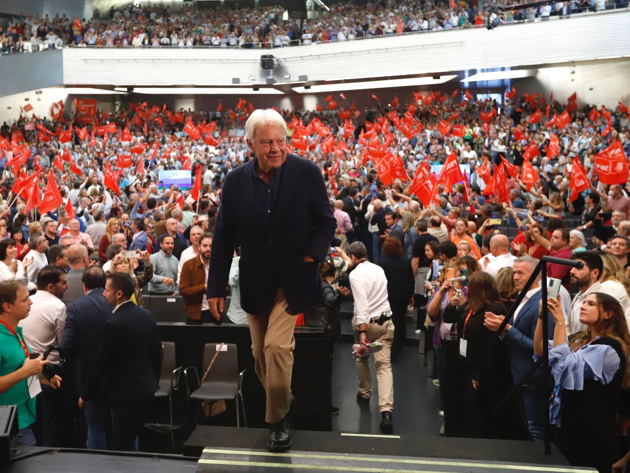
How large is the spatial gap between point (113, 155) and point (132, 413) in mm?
17901

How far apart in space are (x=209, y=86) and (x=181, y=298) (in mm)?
26768

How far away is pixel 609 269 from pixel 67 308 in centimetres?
443

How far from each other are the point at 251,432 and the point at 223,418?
2407mm

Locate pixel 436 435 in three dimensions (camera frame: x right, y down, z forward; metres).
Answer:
(1.12, 1.84, 5.76)

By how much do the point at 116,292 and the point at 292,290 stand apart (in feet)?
6.50

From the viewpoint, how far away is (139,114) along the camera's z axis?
96.8 ft

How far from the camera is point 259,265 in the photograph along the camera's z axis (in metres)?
3.12

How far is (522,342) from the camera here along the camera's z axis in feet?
14.3

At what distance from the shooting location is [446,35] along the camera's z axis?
26.2 metres

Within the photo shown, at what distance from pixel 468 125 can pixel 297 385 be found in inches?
726

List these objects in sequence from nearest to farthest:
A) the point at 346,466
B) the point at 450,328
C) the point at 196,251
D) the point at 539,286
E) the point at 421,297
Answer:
the point at 346,466
the point at 539,286
the point at 450,328
the point at 196,251
the point at 421,297

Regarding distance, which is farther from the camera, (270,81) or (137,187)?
(270,81)

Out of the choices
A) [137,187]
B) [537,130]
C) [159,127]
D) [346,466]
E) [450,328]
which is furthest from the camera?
[159,127]

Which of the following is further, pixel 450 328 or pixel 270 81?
pixel 270 81

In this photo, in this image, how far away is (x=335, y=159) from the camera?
19.6 metres

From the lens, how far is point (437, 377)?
7314 millimetres

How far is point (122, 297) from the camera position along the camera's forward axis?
459cm

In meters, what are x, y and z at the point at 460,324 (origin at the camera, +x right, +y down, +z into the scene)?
(1.17, 0.70, 5.00)

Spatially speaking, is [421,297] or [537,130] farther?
[537,130]

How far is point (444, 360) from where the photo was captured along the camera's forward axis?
5.62 m

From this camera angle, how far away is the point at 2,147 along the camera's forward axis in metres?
17.8

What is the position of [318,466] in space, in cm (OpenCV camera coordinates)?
(2, 109, 297)
